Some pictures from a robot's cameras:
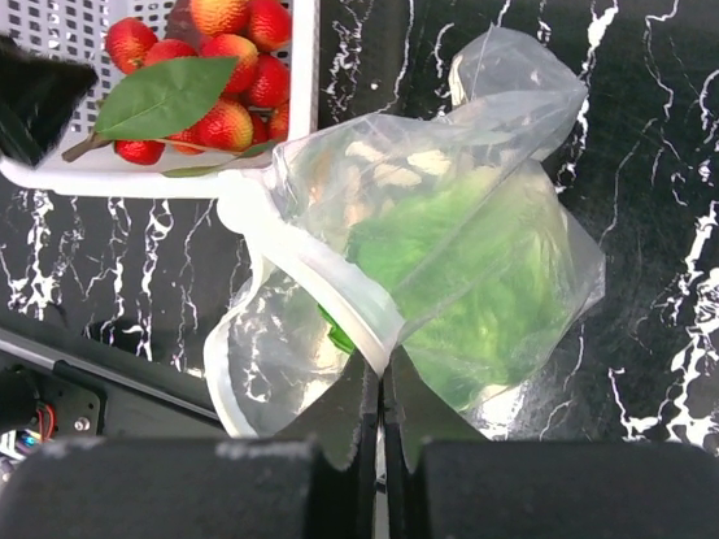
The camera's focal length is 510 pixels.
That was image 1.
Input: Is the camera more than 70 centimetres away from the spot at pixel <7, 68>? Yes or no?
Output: no
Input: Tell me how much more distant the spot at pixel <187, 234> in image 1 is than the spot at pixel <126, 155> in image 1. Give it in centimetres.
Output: 10.2 centimetres
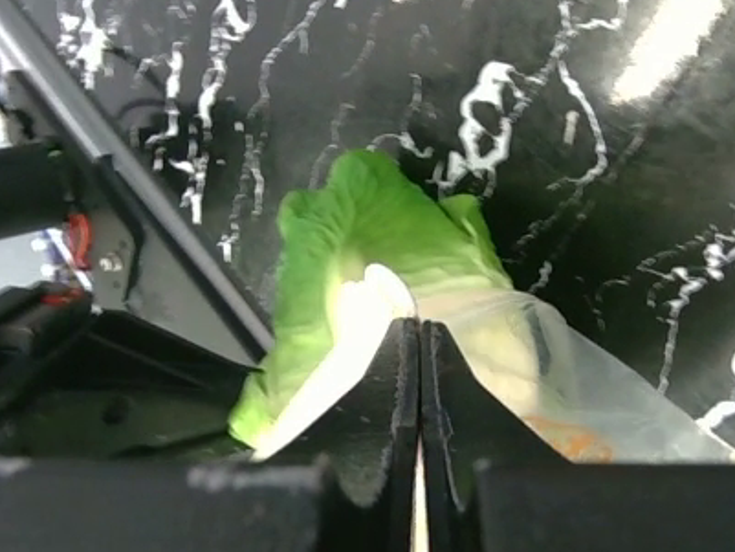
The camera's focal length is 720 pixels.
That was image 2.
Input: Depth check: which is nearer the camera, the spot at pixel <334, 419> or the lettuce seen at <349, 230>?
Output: the spot at pixel <334, 419>
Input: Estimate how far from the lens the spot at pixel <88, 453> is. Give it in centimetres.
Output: 20.5 centimetres
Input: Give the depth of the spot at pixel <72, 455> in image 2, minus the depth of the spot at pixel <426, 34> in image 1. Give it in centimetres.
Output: -19.3 centimetres
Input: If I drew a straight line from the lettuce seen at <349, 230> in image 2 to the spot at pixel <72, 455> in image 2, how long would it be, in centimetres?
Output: 10.9 centimetres
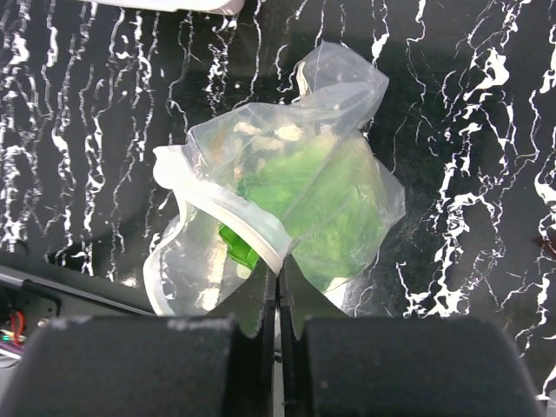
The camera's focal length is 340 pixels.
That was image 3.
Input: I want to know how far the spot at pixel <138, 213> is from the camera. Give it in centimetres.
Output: 45.7 centimetres
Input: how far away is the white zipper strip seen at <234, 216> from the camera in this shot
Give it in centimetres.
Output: 9.9 centimetres
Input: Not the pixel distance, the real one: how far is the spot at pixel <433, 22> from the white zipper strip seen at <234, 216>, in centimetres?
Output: 38.1 centimetres
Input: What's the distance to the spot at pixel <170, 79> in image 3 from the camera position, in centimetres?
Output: 43.0 centimetres
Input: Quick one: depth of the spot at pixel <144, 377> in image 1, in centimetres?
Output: 51.0 centimetres
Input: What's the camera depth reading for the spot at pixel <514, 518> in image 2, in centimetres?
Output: 3.9 centimetres
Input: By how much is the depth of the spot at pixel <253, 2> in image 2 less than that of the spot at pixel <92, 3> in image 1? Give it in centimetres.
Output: 10.8 centimetres
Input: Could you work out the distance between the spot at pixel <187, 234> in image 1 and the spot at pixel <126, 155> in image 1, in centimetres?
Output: 11.4 centimetres
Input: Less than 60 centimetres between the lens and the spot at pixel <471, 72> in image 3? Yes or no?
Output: yes
